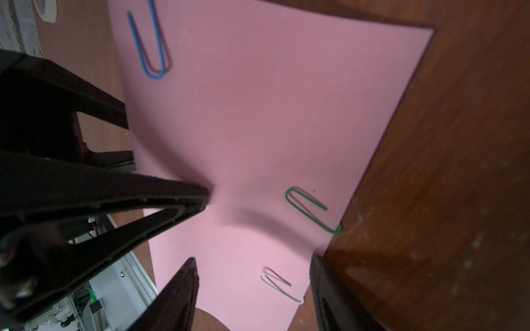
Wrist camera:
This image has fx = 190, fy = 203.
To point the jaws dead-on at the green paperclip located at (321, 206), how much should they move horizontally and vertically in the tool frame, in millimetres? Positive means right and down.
[+30, -33]
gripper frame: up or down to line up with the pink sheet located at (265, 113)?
up
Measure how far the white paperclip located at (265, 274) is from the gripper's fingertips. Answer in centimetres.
2.7
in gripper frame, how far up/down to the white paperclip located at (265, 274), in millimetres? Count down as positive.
+23
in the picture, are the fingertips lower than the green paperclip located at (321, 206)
yes
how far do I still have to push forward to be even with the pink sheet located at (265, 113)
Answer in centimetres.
2.2
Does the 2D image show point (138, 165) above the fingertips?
yes
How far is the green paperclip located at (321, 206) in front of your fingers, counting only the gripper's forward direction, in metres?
0.006
